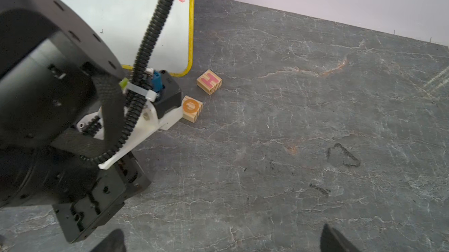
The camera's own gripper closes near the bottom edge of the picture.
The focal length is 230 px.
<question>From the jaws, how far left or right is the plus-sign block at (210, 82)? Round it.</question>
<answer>Left 2 centimetres.</answer>
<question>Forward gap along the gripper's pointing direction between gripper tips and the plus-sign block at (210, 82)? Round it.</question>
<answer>29 centimetres.</answer>
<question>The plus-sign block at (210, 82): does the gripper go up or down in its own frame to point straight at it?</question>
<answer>Down.</answer>
